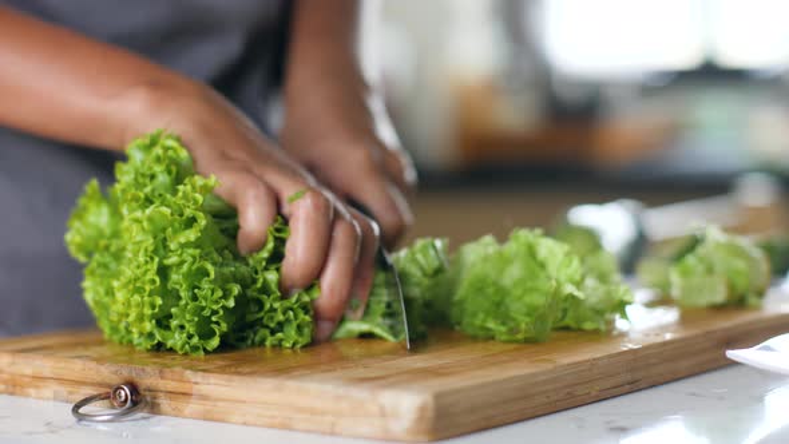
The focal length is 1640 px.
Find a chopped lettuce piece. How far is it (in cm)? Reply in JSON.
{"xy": [710, 270], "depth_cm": 136.3}
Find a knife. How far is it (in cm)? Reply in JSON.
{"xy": [391, 277], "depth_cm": 121.8}
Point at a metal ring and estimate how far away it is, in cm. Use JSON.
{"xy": [117, 397], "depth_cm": 107.1}
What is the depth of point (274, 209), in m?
1.156
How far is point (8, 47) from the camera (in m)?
1.227
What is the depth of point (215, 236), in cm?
114.3
